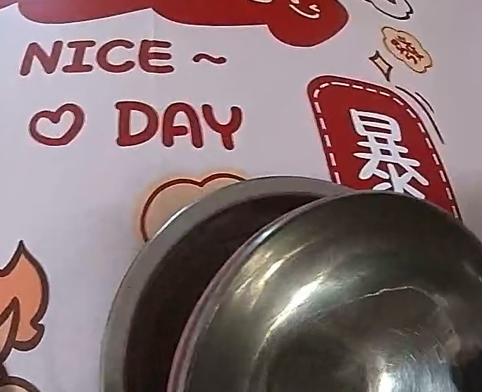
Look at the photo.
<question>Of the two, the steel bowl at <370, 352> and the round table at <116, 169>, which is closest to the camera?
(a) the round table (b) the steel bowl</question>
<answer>(b)</answer>
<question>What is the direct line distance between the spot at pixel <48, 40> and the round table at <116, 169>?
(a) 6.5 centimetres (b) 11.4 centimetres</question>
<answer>(b)</answer>
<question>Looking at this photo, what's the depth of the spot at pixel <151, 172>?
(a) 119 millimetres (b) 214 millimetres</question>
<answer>(b)</answer>
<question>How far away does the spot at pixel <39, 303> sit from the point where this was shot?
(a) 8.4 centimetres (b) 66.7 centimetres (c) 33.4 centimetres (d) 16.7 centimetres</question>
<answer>(d)</answer>
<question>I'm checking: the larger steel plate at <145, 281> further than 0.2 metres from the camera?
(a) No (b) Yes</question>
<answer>(a)</answer>
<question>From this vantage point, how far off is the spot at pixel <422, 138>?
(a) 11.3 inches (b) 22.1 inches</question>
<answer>(a)</answer>
